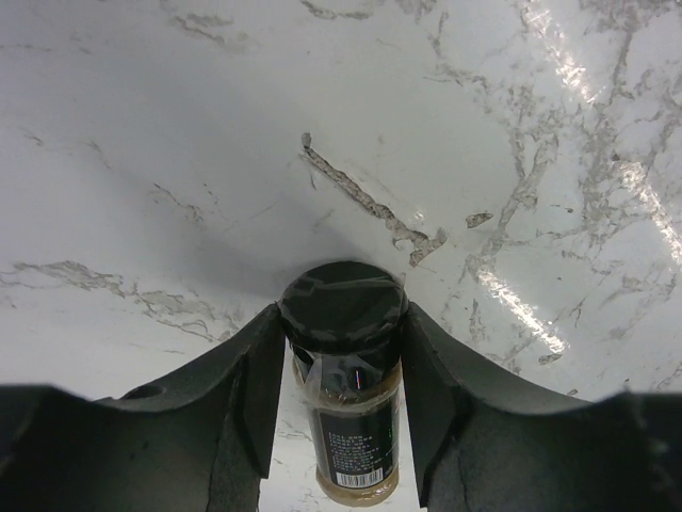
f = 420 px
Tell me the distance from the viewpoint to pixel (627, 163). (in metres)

I'd estimate 0.139 metres.

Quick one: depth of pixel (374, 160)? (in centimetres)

Somewhere near 13.1 centimetres.

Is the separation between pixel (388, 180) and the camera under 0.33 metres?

Yes

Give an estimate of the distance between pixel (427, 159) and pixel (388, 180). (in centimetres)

Roughly 1.4 centimetres.

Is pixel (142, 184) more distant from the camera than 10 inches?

No

